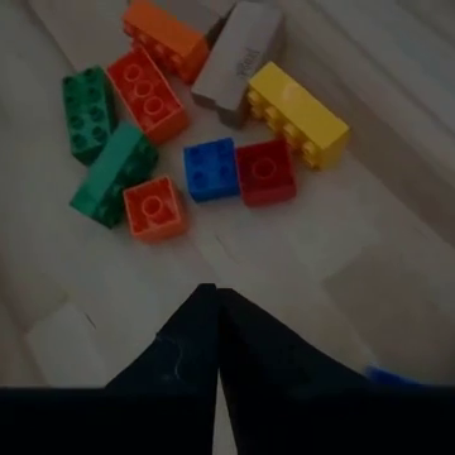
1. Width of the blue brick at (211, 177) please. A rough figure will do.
3 cm.
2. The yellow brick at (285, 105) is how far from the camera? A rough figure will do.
24 cm.
